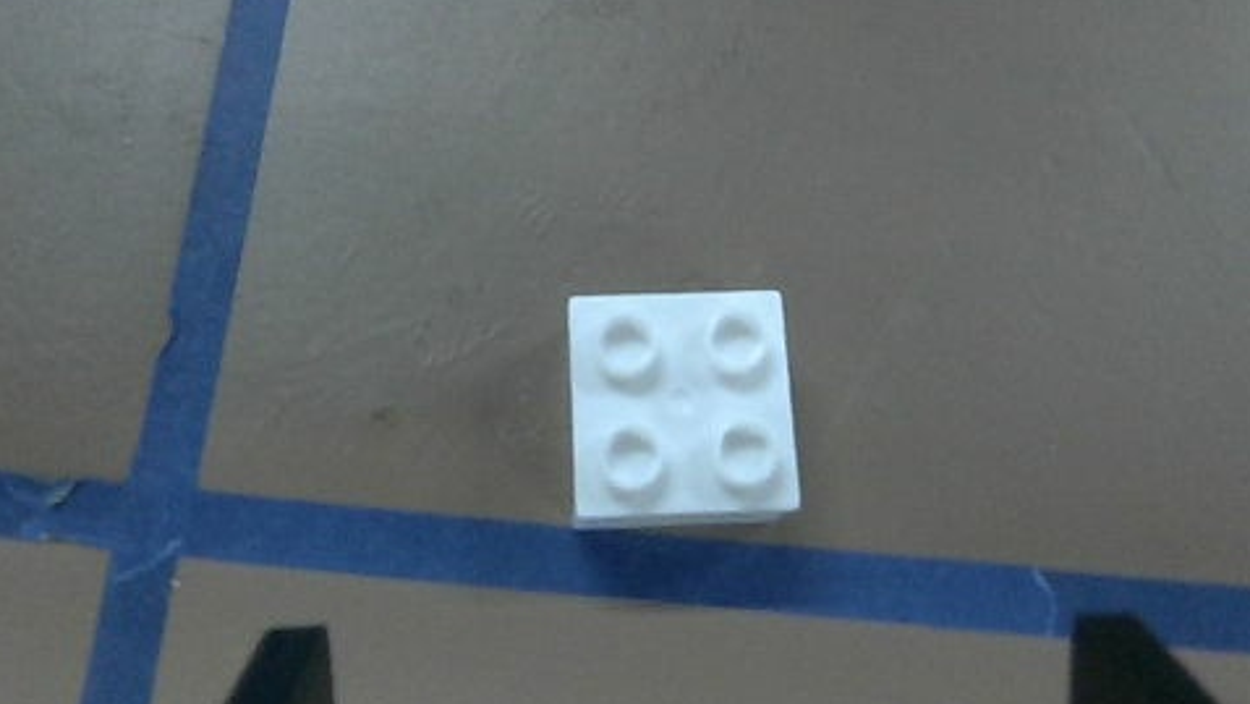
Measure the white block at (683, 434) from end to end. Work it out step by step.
Physical span ≈ 3.2 cm
Edges: (678, 295), (687, 522)
Span in pixels = sqrt((687 - 678)^2 + (522 - 295)^2) = 227 px
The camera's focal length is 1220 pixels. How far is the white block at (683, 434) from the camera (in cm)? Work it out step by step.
Depth = focal length * physical span / span in pixels = 1220 * 3.2 / 227 = 17.2 cm
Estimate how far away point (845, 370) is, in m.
0.20
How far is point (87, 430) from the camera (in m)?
0.19
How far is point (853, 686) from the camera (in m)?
0.18
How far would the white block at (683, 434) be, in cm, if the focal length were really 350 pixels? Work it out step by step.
Depth = focal length * physical span / span in pixels = 350 * 3.2 / 227 = 4.9 cm
